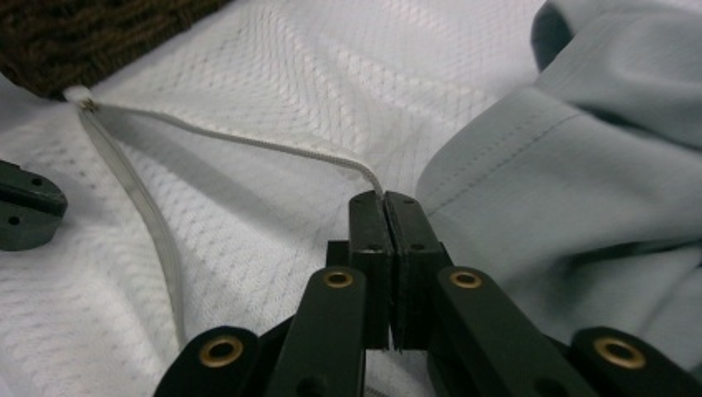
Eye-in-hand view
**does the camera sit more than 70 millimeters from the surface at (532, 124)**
yes

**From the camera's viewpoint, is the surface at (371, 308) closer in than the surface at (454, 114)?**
yes

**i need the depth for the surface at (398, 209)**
about 97 millimeters

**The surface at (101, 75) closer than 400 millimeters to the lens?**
yes

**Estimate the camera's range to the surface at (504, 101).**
about 93 millimeters

